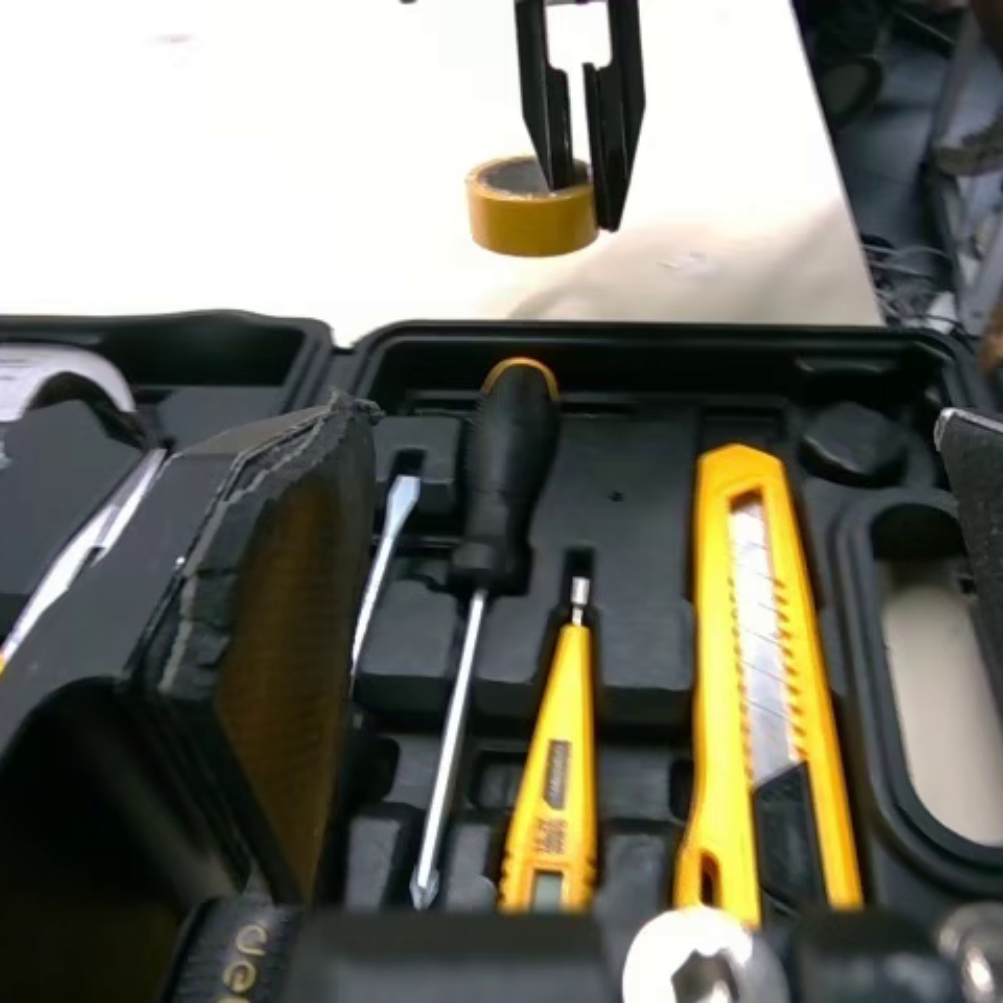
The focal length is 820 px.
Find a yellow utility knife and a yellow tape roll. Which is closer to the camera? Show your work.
Yellow utility knife: at (770, 820), depth ≈ 16.1 cm
Yellow tape roll: at (519, 218), depth ≈ 24.3 cm
Comparison: 16.1 < 24.3
Closer: yellow utility knife
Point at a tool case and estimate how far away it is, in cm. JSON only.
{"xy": [143, 784], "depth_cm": 5.7}
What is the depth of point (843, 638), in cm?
18.5
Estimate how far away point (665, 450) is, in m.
0.230
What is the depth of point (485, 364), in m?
0.243
